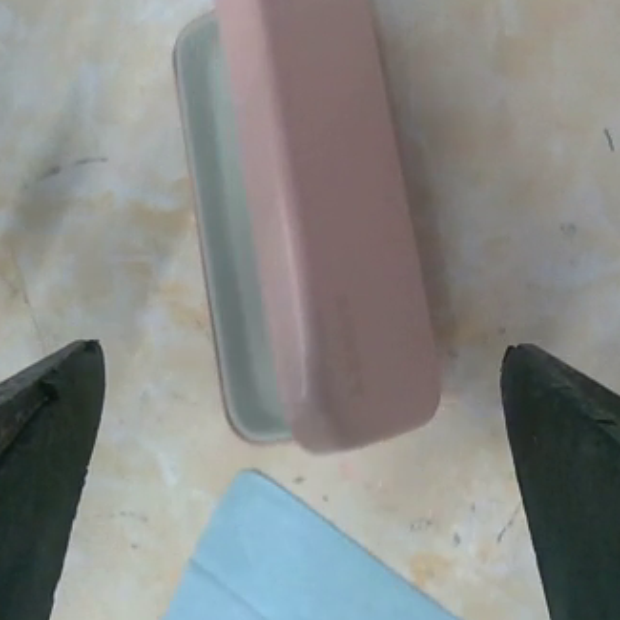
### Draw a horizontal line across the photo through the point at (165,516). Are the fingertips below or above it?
The fingertips appear above the point at (165,516) in the photo.

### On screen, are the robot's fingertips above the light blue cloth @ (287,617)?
Yes.

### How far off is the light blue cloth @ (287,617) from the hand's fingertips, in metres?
About 0.16 metres.

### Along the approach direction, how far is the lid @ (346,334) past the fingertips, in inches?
Still 1 inch.

